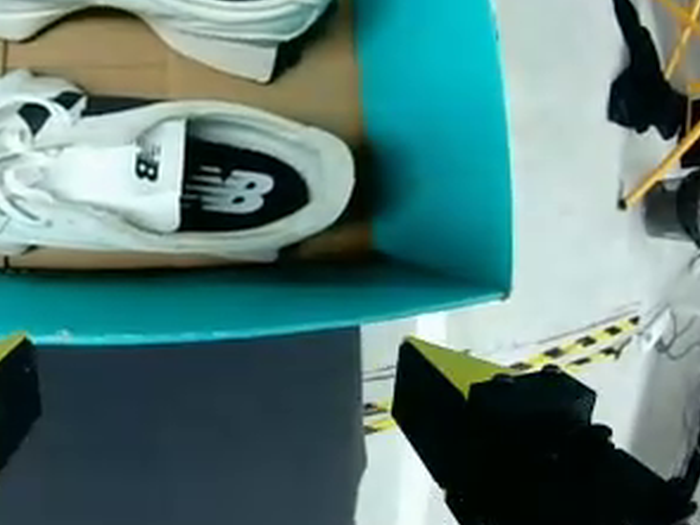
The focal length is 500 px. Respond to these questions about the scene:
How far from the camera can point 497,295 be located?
234 millimetres

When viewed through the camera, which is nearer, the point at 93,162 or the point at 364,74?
the point at 93,162

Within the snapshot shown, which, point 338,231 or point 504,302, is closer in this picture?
point 338,231

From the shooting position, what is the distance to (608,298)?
169.3 cm

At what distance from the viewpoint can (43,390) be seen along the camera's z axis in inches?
11.57

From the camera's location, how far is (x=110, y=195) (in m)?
0.205

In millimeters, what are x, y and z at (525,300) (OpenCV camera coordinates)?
(550, 133, 1501)

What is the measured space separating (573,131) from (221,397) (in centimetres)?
153.2

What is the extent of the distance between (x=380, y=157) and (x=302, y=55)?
3.58 inches

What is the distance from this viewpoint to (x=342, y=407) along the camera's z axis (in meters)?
0.389

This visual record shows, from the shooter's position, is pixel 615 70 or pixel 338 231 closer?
pixel 338 231

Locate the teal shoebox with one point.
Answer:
(100, 302)

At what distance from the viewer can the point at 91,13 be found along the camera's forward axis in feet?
0.889

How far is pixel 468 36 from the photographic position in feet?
0.775

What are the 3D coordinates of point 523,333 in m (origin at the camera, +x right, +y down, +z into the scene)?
(0.552, 0.236, 1.515)

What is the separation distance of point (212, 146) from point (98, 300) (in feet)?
0.371

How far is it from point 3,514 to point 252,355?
0.790ft

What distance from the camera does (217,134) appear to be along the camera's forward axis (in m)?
0.263
